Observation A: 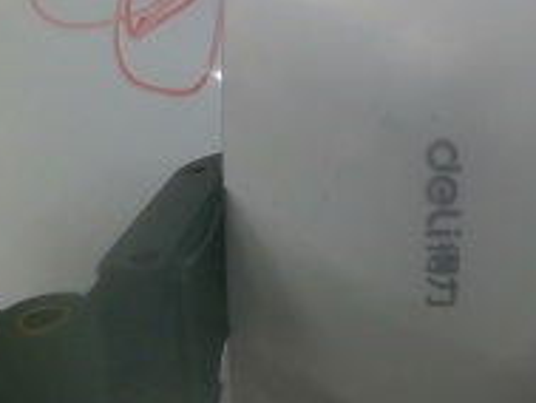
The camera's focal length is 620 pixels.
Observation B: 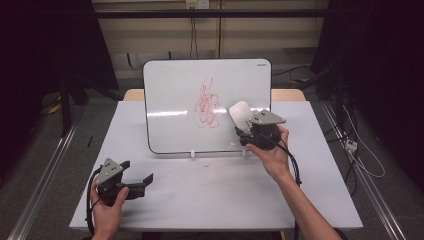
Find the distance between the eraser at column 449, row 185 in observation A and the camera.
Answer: about 7.8 cm
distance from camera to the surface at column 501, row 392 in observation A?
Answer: about 8.1 cm
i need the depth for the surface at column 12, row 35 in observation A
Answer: about 19.7 cm
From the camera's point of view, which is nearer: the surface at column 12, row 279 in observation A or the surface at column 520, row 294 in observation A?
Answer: the surface at column 520, row 294 in observation A
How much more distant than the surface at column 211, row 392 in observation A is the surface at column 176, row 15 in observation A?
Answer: about 9.0 cm
